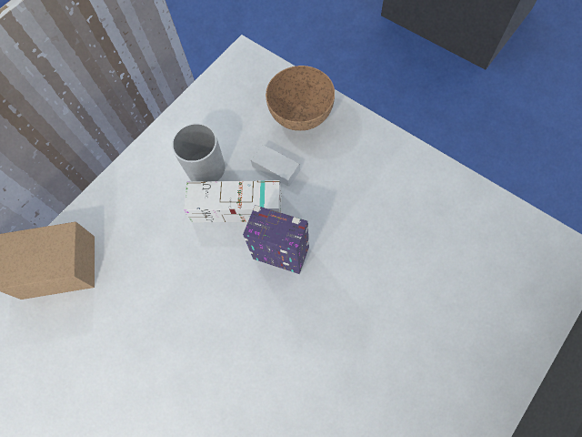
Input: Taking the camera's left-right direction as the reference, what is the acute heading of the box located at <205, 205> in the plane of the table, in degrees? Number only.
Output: 1
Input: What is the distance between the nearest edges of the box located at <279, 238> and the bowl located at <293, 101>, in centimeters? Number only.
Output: 19.0
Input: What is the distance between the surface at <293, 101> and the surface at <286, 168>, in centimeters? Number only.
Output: 16.1
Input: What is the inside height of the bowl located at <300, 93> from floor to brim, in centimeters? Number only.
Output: 6.0
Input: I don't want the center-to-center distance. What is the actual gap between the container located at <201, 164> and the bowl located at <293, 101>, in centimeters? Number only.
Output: 11.0
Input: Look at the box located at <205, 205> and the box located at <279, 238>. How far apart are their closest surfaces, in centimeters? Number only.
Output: 2.1
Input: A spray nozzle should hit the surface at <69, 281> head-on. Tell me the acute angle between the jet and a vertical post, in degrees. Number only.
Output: 89
